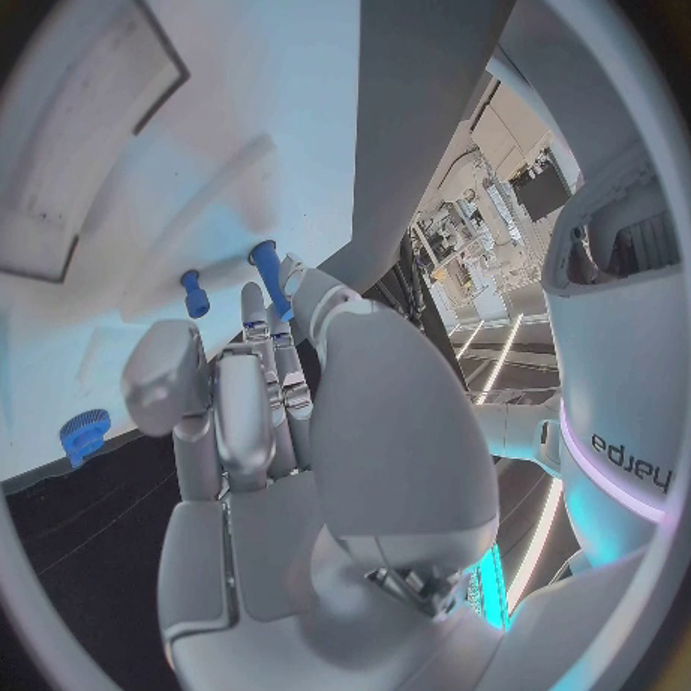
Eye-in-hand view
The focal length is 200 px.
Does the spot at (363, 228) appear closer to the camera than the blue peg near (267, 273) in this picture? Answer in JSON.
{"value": false}
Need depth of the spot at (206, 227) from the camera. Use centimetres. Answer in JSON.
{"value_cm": 7.7}
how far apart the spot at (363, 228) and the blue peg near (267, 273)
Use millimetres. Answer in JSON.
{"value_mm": 152}
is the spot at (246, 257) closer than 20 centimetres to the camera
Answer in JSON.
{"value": true}
